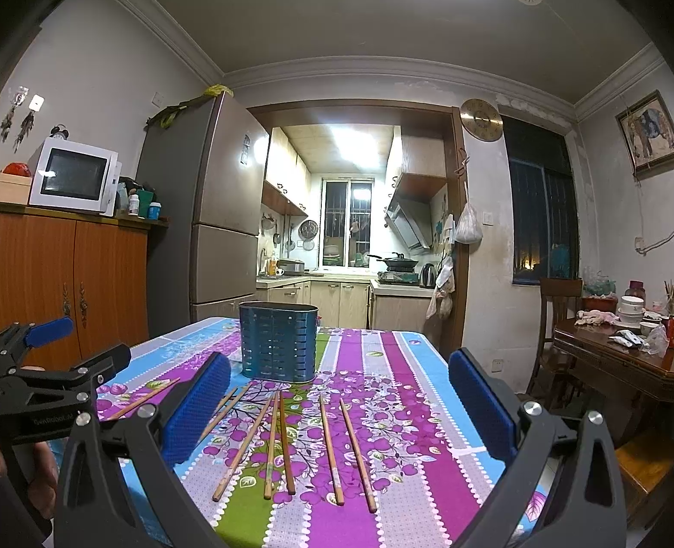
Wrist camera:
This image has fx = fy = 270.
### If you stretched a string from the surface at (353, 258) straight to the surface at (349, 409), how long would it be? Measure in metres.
3.609 m

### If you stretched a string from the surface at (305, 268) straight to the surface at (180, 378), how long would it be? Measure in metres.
3.440 m

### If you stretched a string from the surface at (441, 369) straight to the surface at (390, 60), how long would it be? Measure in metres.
2.095 m

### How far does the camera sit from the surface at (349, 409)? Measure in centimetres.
37.7 cm

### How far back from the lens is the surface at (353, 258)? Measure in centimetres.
395.3 cm

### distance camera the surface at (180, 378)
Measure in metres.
0.412 m

